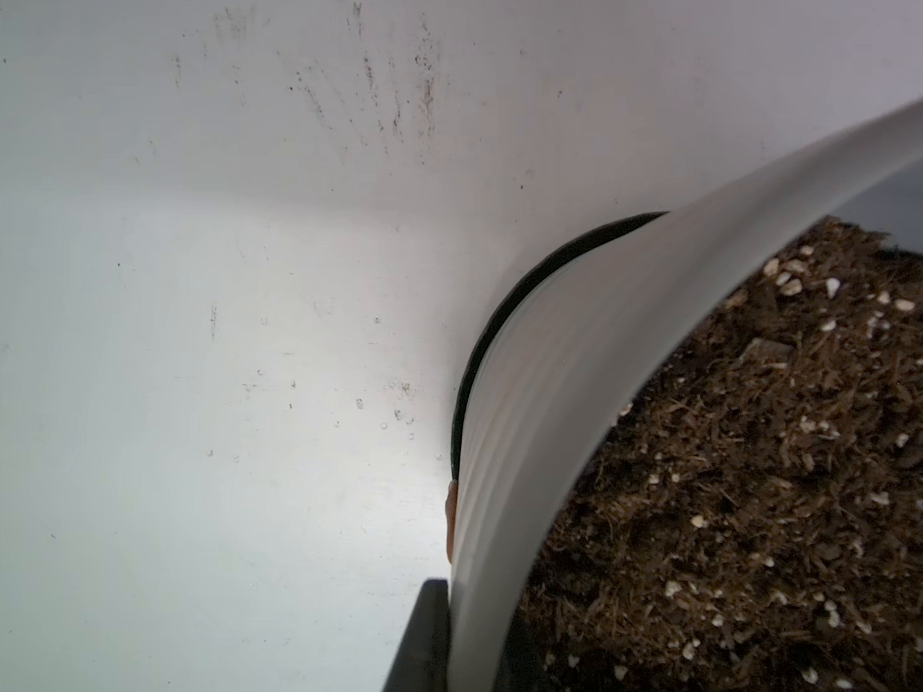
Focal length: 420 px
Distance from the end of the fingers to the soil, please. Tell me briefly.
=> Close to 10.2 cm.
